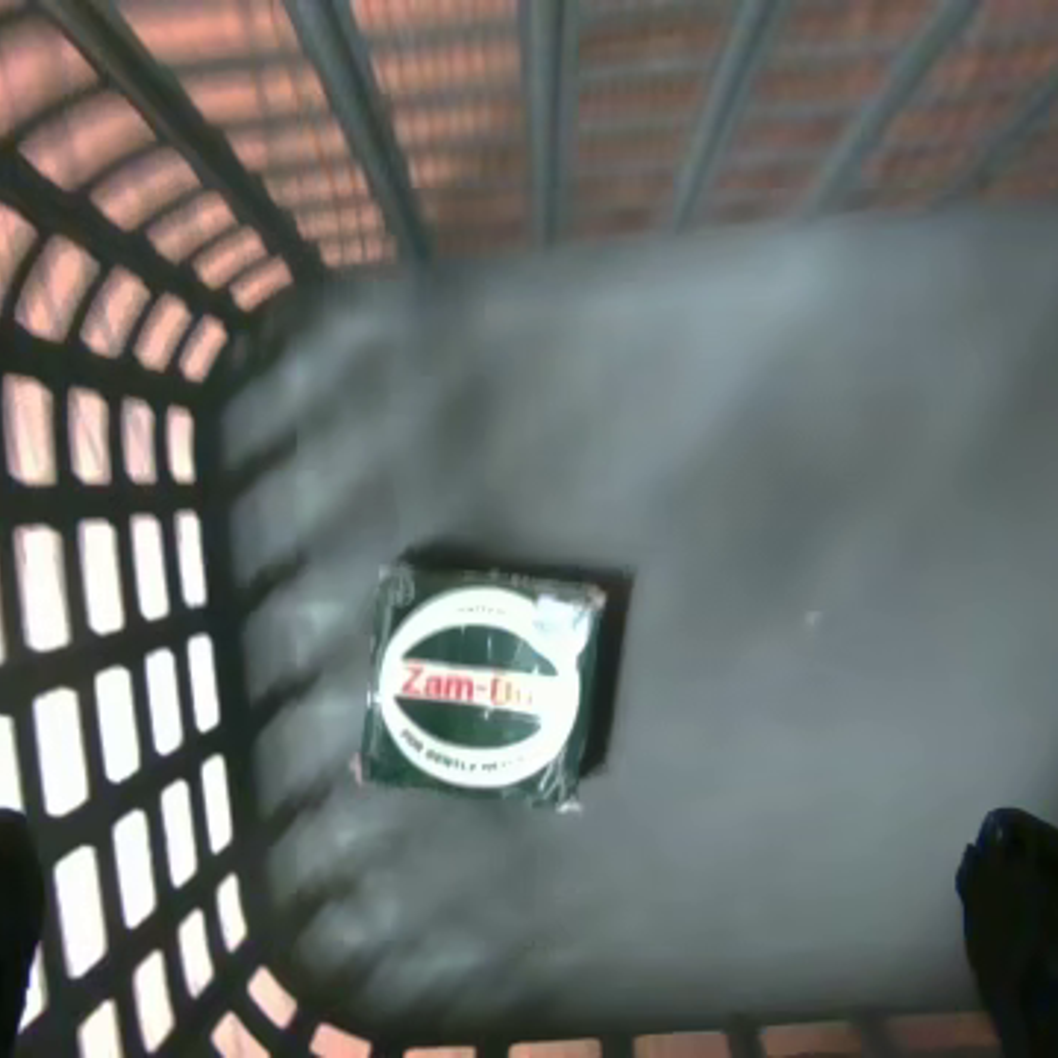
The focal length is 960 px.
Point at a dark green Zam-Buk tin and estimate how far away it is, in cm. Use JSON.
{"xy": [489, 633], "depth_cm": 26.9}
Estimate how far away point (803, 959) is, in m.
0.288
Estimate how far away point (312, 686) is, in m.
0.297
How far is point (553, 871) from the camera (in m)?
0.294
